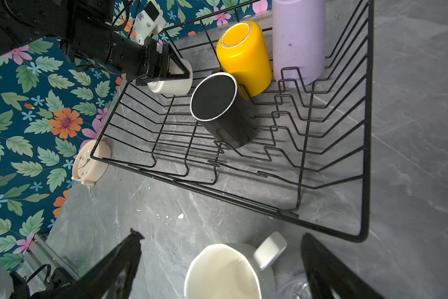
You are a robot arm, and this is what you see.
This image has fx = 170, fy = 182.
the dish rack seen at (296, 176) distance from fingertips: 218 mm
fingertips → the lilac tumbler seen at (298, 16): 254 mm
end effector lateral offset to the cream mug seen at (229, 273): right 19 mm
wrist-cam vertical offset from the tool axis to the cream mug seen at (229, 273): down 197 mm
